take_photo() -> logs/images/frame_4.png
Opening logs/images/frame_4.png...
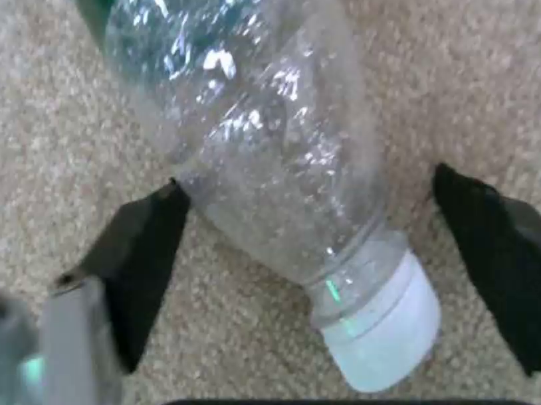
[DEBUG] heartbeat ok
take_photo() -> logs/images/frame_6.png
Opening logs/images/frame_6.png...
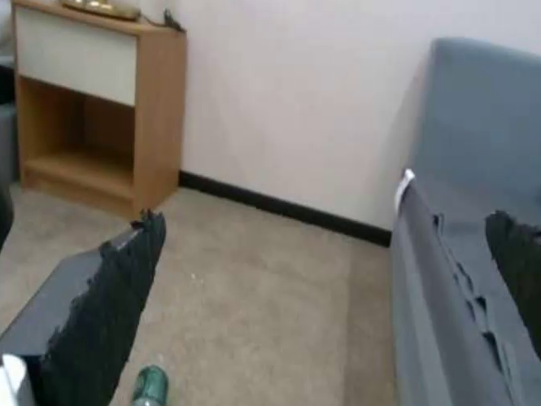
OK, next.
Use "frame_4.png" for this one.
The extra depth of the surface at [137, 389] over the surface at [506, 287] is 41 mm.
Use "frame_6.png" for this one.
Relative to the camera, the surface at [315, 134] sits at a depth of 1416 mm.
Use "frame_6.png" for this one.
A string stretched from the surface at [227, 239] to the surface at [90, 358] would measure 1203 mm.
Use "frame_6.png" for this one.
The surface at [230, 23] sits 1412 mm from the camera.
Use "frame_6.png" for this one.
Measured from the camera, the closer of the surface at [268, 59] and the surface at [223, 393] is the surface at [223, 393].
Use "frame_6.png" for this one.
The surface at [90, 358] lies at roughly 87 mm from the camera.
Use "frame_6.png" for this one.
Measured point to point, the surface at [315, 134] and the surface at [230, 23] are 411 mm apart.
